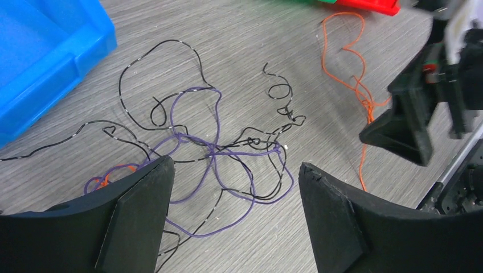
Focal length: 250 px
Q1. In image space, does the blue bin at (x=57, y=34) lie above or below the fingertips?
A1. In the picture, the blue bin at (x=57, y=34) is above the fingertips.

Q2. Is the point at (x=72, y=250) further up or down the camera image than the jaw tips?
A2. In the camera image, the point at (x=72, y=250) appears further down.

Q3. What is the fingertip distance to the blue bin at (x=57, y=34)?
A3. It's 214 mm.

